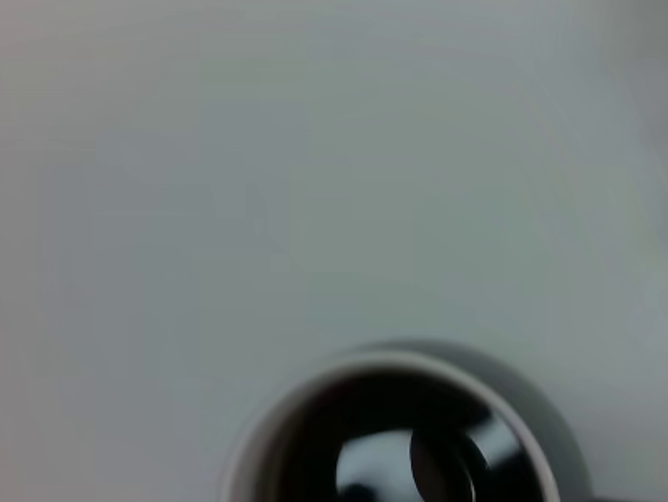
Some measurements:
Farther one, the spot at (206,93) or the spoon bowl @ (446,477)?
My answer is the spot at (206,93).
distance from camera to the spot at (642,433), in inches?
Somewhere near 12.0 inches.
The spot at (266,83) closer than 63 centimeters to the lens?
Yes.
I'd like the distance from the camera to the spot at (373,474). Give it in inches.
It's roughly 11.9 inches from the lens.
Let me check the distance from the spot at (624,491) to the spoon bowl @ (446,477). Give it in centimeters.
Just about 5.3 centimeters.
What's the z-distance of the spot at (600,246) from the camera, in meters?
0.316 meters, roughly.
